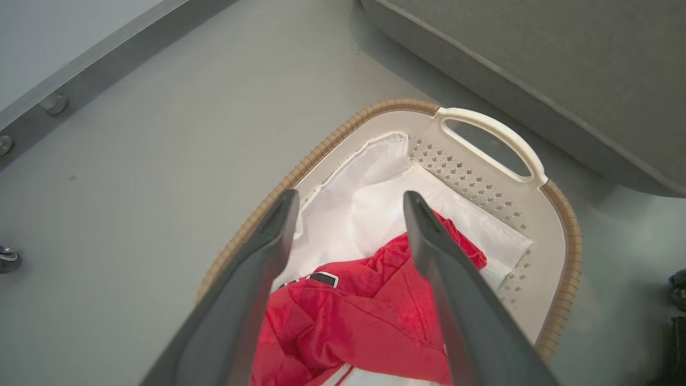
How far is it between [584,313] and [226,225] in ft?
1.65

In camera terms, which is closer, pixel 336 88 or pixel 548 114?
pixel 548 114

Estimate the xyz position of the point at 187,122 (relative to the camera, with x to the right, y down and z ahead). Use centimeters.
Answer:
(-25.0, -13.0, 40.8)

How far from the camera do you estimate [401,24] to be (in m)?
0.35

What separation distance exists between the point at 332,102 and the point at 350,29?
174 mm

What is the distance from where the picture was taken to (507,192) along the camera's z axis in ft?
0.83

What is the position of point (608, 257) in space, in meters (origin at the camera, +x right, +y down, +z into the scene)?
(0.380, 0.078, 0.352)

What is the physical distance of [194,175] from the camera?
0.38 m

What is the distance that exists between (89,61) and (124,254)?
33.5 cm

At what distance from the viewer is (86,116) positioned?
40.1cm

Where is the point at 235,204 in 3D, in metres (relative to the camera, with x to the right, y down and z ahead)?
(-0.157, 0.001, 0.372)

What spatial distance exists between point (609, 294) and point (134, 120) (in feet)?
2.46

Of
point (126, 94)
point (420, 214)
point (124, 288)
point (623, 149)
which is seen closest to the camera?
point (420, 214)

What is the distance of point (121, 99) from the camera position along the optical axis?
1.358 ft

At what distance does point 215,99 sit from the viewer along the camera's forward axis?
0.42m

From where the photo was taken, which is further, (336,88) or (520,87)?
(336,88)

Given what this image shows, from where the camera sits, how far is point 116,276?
1.092ft

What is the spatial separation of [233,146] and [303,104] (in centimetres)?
13.4

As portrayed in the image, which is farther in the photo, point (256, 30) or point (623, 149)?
point (256, 30)

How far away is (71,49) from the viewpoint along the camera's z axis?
0.36 m

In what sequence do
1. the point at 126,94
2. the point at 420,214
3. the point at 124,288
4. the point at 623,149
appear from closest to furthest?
1. the point at 420,214
2. the point at 623,149
3. the point at 124,288
4. the point at 126,94

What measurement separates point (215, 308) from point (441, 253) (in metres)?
0.07

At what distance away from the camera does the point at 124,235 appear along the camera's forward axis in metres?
0.35
